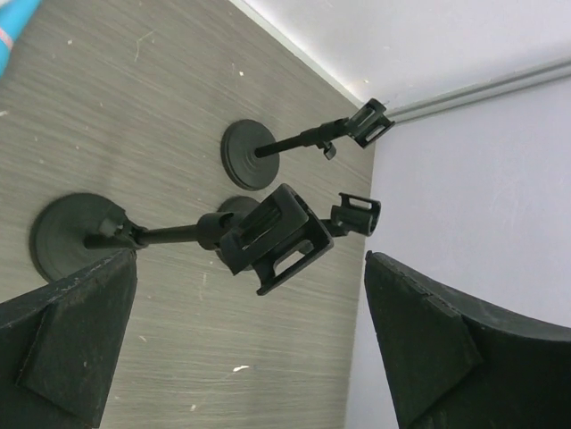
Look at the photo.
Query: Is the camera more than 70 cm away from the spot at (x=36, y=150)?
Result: No.
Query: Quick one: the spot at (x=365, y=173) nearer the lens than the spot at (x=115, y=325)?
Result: No.
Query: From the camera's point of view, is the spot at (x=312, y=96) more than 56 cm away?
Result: Yes.
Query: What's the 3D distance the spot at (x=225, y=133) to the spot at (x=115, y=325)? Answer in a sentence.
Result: It's about 48.1 cm.
